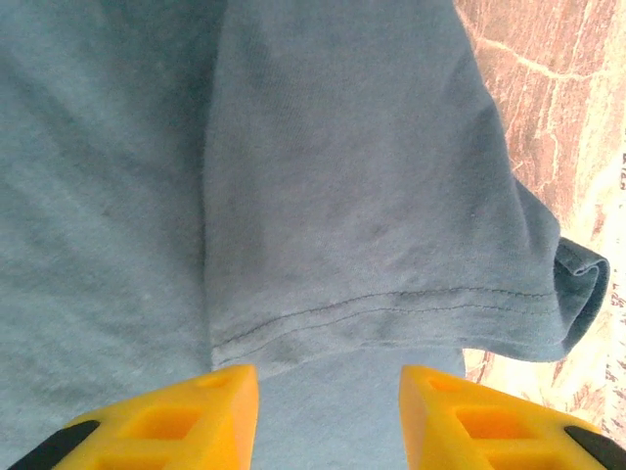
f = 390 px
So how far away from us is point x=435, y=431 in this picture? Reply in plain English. The z-distance from the camera to point x=435, y=431 is 0.060 meters.
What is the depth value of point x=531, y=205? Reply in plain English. Point x=531, y=205 has a depth from the camera of 0.139 meters.
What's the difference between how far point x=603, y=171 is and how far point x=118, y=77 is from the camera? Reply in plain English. The difference in camera distance, point x=603, y=171 minus point x=118, y=77, is 0.101 meters.
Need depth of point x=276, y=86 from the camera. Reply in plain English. Along the camera's viewing axis, point x=276, y=86 is 0.094 meters out.
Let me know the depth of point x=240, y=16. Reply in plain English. The range from the camera to point x=240, y=16 is 0.084 meters.
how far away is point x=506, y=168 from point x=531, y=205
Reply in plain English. The real-world distance between point x=531, y=205 and point x=506, y=168 is approximately 0.019 meters.
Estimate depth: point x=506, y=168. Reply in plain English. Seen from the camera, point x=506, y=168 lies at a depth of 0.131 meters.
